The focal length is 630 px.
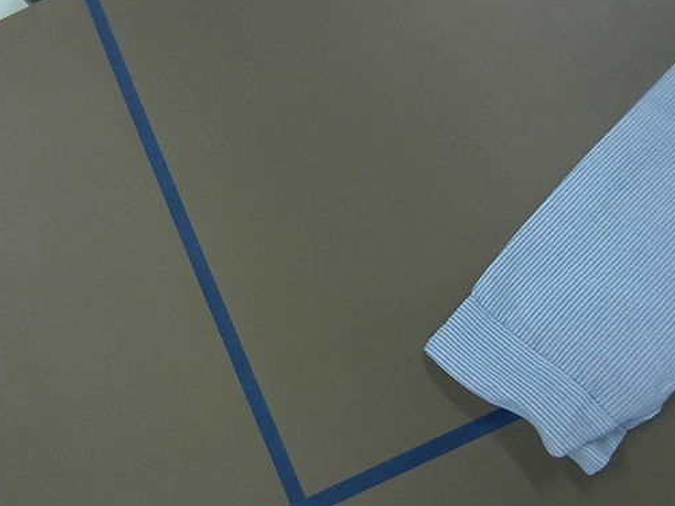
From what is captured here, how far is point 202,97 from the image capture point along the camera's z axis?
1.407 ft

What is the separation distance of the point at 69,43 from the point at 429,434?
0.367m

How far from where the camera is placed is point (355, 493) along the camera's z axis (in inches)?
14.47

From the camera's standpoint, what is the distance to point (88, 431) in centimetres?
38.6

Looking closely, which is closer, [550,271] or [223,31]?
[550,271]

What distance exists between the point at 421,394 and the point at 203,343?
0.138 metres

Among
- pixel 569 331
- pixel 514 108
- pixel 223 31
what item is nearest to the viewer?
pixel 569 331

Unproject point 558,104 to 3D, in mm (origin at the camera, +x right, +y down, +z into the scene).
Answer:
(142, -96, 410)

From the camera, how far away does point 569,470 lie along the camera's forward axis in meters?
0.362

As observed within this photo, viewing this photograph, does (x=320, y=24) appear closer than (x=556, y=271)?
No

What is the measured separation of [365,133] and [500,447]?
21.1cm

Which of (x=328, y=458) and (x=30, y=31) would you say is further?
(x=30, y=31)

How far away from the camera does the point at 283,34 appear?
43.5cm

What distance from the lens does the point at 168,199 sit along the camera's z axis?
0.415m

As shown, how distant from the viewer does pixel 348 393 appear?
14.97 inches

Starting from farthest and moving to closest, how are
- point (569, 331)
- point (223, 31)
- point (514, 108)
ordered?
1. point (223, 31)
2. point (514, 108)
3. point (569, 331)

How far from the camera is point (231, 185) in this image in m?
0.414

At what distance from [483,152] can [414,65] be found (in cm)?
7.6

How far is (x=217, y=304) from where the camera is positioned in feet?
1.304

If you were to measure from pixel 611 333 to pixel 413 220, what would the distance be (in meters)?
0.132

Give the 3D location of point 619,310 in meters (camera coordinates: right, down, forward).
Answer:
(0.163, 0.033, 0.372)

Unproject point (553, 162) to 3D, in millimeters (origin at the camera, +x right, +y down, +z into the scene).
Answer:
(136, -58, 402)

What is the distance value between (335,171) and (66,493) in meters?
0.263
